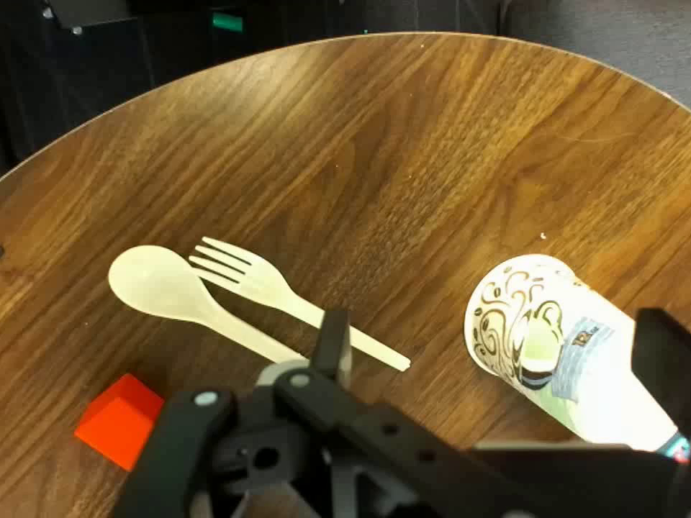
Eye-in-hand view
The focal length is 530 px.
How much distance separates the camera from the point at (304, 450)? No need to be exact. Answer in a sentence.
The distance between the lens and the point at (304, 450) is 115 mm.
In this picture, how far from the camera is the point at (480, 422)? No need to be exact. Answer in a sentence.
From where the picture was taken, the point at (480, 422) is about 368 mm away.
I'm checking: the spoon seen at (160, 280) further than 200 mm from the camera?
Yes
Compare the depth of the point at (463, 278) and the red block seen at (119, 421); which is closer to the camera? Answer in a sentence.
Out of the point at (463, 278) and the red block seen at (119, 421), closest to the camera is the red block seen at (119, 421).
